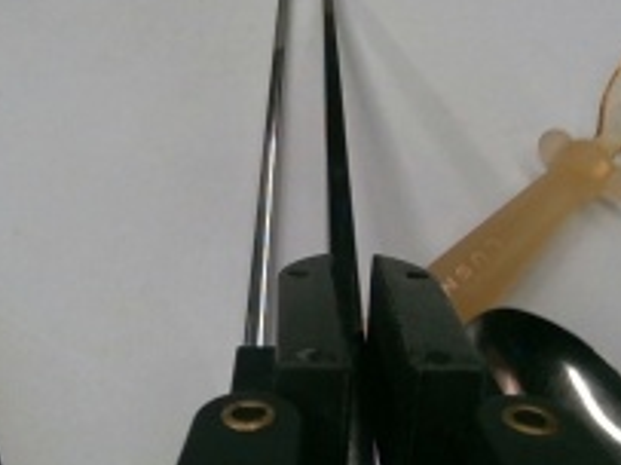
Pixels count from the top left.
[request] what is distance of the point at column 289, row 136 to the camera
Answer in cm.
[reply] 19.8cm
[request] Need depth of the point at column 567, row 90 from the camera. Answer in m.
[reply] 0.197m
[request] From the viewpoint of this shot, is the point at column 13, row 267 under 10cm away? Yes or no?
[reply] No
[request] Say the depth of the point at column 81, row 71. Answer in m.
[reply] 0.221m
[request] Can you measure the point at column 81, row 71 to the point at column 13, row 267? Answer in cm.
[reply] 7.4cm
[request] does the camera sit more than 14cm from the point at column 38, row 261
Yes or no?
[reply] Yes
